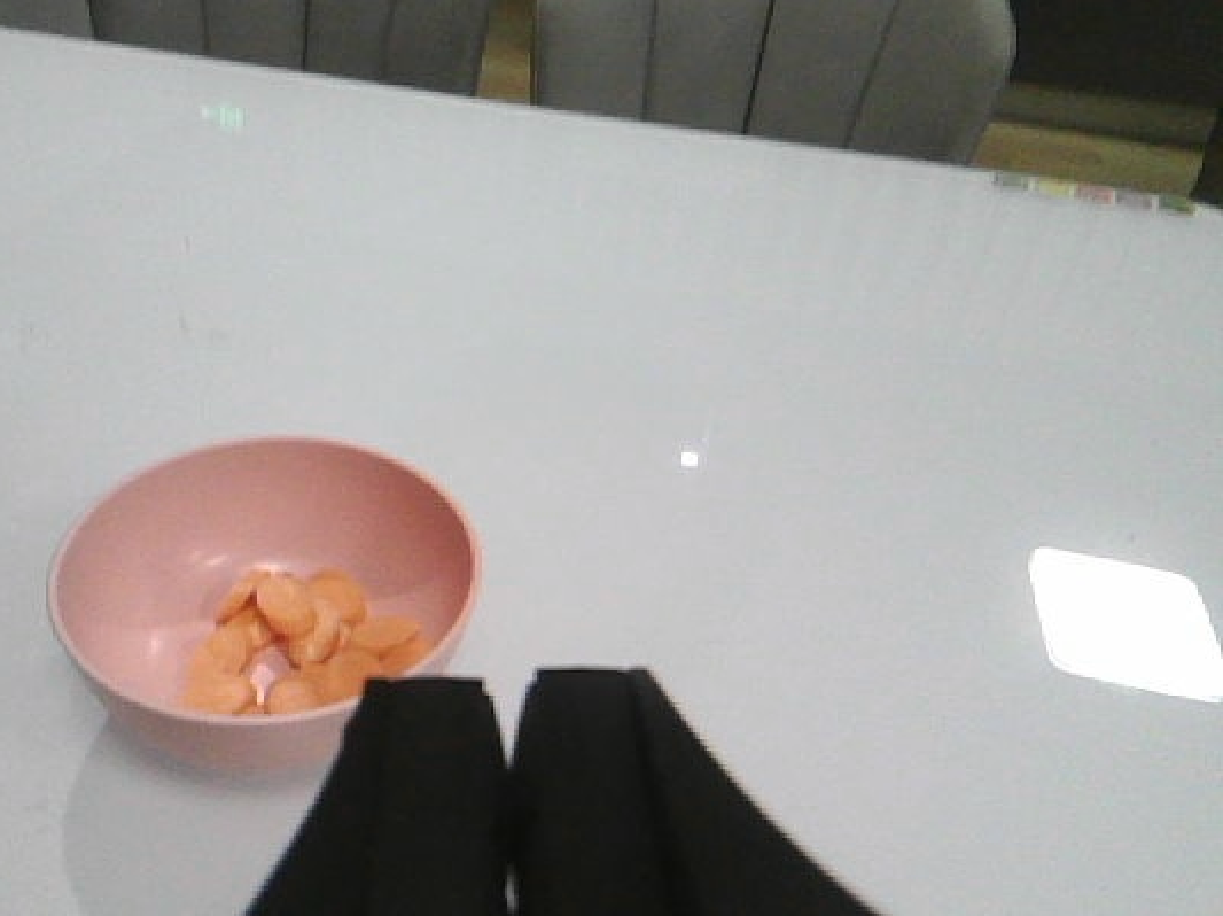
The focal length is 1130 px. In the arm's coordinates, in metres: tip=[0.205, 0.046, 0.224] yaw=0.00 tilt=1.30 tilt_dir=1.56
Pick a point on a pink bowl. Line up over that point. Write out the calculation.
Pink bowl: pixel (145, 568)
Where the gripper would land: (511, 758)
Offset right in the image ≈ -0.116 m
Offset up in the image ≈ 0.218 m
Image right, in the arm's axes = (cos(yaw), sin(yaw)) = (cos(0.00), sin(0.00)) = (1.000, 0.000)
Image up, in the arm's axes = (-sin(yaw), cos(yaw)) = (0.000, 1.000)
Move = offset right * image right + offset up * image up = -0.116 * (1.000, 0.000) + 0.218 * (0.000, 1.000) = (-0.116, 0.218) m
New position = tip + move = (0.205, 0.046) + (-0.116, 0.218) = (0.089, 0.264) m
Length of the move = sqrt((-0.116)^2 + 0.218^2) = 0.247 m
Lined up already (within 0.02 m)? 0.247 >= 0.02, so no
